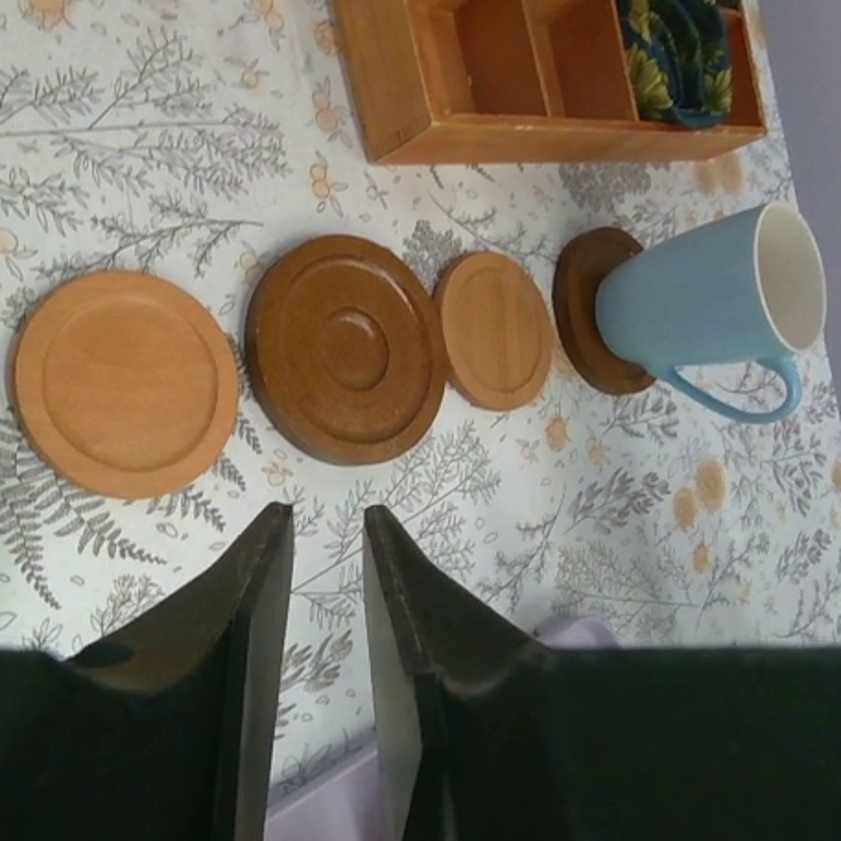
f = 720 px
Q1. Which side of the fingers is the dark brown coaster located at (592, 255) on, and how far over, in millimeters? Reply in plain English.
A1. I'd say 162 mm to the right.

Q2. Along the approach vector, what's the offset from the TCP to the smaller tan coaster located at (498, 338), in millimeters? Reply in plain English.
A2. Approximately 213 mm.

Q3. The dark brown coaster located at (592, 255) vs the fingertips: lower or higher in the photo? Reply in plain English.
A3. The dark brown coaster located at (592, 255) is higher in the photo.

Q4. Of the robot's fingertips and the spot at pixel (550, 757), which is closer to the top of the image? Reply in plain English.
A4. The robot's fingertips are closer to the top edge than the spot at pixel (550, 757).

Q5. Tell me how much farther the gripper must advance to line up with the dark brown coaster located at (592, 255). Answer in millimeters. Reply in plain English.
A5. About 289 mm, forward only.

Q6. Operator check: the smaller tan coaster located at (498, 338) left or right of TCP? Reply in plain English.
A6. Right, as far as I can tell.

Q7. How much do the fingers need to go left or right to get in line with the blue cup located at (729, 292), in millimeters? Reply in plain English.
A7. Close to 204 mm to the right.

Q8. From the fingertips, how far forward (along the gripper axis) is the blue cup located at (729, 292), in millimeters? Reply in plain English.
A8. 208 mm more.

